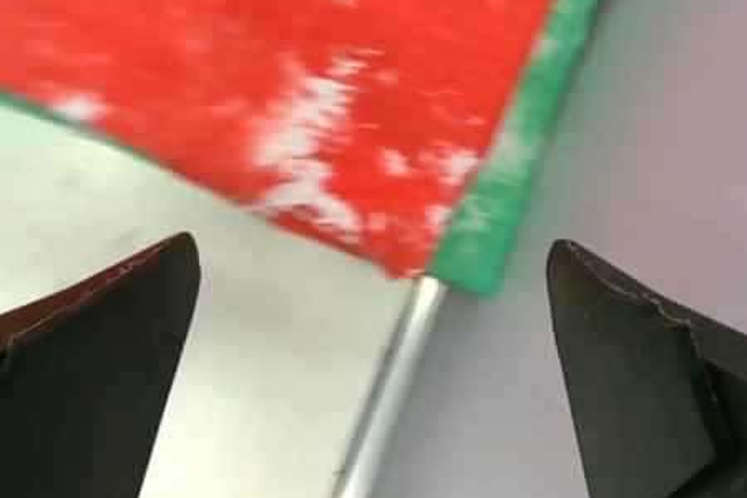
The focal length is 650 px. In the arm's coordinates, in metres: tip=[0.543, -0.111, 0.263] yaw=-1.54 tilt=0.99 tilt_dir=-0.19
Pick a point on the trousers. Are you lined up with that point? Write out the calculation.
Trousers: at (249, 7)
Spot straight below the gripper: (251, 237)
Gap right in the image ≈ -0.011 m
Gap up in the image ≈ 0.114 m
Image right, in the arm's axes = (cos(yaw), sin(yaw)) = (cos(-1.54), sin(-1.54)) = (0.031, -1.000)
Image up, in the arm's axes = (-sin(yaw), cos(yaw)) = (1.000, 0.031)
Move = gap right × image right + gap up × image up = -0.011 × (0.031, -1.000) + 0.114 × (1.000, 0.031) = (0.114, 0.015) m
New position = tip + move = (0.543, -0.111) + (0.114, 0.015) = (0.657, -0.096) m
Distance to move = √(0.114² + 0.015²) = 0.115 m
Lined up (within 0.02 m)? 0.115 ≥ 0.02, so no
